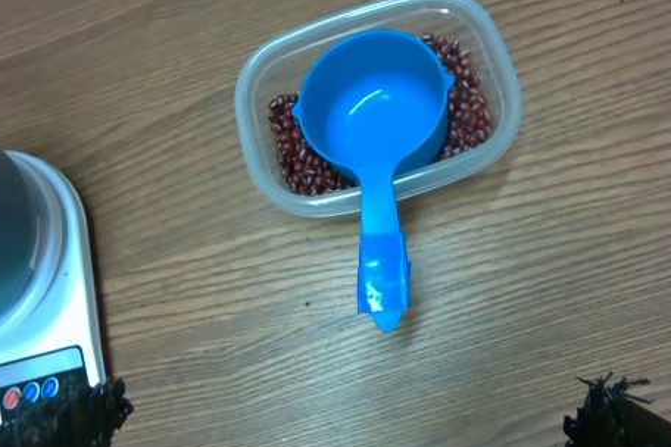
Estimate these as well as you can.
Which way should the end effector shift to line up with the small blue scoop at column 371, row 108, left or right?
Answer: Right
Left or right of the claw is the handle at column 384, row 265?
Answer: Right
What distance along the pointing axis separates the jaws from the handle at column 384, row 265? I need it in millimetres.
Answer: About 143 millimetres
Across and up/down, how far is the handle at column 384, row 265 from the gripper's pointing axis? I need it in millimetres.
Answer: Right: 17 millimetres; down: 43 millimetres
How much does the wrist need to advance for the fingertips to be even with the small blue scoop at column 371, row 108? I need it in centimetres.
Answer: About 25.1 centimetres
